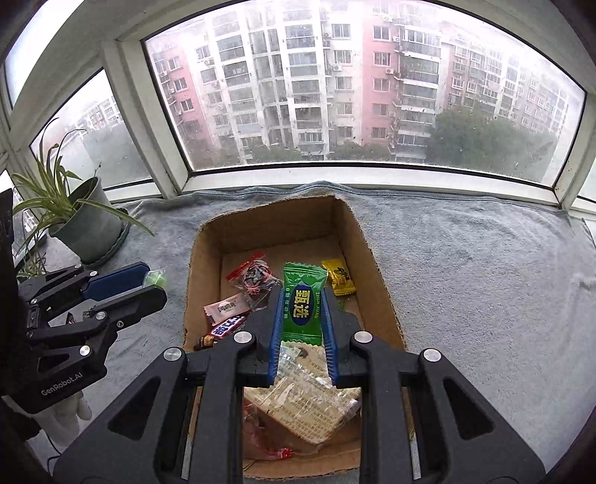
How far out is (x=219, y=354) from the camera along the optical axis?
6.8 cm

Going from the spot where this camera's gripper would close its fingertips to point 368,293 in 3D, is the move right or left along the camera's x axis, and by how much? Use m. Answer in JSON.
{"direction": "right", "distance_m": 0.064}

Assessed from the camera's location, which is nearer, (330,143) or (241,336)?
(241,336)

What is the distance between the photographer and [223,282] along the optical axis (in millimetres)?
262

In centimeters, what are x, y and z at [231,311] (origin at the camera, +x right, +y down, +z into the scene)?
(-7.0, 7.8, 22.2)

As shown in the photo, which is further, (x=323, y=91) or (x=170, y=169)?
(x=170, y=169)

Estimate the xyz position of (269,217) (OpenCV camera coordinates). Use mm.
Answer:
(-34, -21, 265)

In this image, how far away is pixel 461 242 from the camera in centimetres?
26.4

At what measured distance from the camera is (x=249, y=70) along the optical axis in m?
0.26

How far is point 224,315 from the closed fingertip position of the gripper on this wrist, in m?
0.12

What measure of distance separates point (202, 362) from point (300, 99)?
0.33 metres

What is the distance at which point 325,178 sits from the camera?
0.35 m

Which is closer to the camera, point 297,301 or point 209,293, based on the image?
point 297,301

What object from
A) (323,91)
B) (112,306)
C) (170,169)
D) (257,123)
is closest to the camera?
(112,306)

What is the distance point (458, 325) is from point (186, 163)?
492 millimetres

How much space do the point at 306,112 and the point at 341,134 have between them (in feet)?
0.21

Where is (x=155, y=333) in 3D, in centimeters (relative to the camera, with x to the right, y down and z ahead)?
(-18.0, 12.3, 22.8)

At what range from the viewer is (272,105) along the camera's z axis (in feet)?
0.98

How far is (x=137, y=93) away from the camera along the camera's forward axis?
0.765ft

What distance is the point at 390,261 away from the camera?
0.26 meters

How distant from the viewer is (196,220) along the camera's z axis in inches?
13.65

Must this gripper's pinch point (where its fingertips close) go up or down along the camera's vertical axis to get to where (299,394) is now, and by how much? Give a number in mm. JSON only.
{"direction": "down", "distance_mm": 84}

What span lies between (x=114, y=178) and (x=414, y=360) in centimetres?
64.4

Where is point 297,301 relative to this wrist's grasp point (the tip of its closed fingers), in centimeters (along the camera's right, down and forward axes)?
(-0.2, -0.1, -1.1)

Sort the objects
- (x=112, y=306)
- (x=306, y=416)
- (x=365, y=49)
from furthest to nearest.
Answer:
(x=365, y=49) → (x=306, y=416) → (x=112, y=306)

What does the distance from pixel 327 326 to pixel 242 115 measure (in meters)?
0.33

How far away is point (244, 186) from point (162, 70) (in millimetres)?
253
